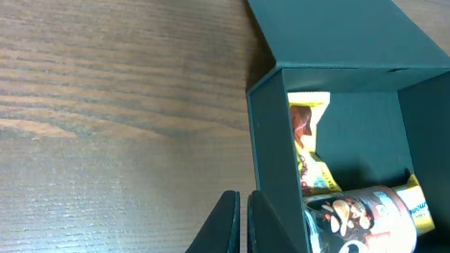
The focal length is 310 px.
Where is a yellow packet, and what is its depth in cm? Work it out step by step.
Pixel: (409, 192)
Edge pixels: (405, 185), (430, 230)
Apparent size = √((430 − 405)² + (230 − 185)²) = 51 px
Physical size ≈ 5.5 cm
Depth = focal length × physical size ÷ apparent size = 310 × 5.5 ÷ 51 = 33.4 cm
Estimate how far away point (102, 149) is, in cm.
27.2
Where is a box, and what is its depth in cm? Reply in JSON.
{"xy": [351, 51], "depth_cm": 29.2}
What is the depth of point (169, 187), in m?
0.28
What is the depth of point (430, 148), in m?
0.34
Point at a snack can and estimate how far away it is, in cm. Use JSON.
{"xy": [362, 231], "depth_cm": 24.8}
